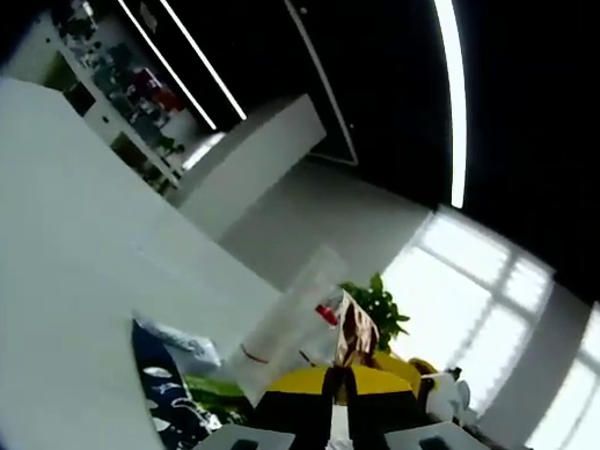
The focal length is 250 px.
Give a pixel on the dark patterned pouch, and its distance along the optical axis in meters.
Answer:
(166, 389), 0.133 meters

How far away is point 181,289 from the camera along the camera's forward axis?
334mm

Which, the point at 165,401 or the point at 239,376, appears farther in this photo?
the point at 239,376

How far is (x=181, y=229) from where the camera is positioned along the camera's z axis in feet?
2.20

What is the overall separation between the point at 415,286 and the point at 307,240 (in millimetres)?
1406

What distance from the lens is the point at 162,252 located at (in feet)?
1.30

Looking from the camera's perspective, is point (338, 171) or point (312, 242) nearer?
point (312, 242)

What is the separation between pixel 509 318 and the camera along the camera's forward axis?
1604 mm

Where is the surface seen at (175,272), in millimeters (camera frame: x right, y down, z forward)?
(-213, 73, 372)

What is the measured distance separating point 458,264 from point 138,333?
2.69m

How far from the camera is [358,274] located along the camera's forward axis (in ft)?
8.33

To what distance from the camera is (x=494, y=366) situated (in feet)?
4.71

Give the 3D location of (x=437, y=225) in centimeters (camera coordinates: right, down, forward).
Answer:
(156.5, -3.1, 250.9)

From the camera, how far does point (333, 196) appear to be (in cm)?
332.0

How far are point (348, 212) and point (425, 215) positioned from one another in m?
0.97

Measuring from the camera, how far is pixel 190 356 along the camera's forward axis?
0.20 metres

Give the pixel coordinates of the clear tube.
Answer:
(286, 330)

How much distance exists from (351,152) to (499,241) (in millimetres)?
2200

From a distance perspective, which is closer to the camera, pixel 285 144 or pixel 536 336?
pixel 536 336
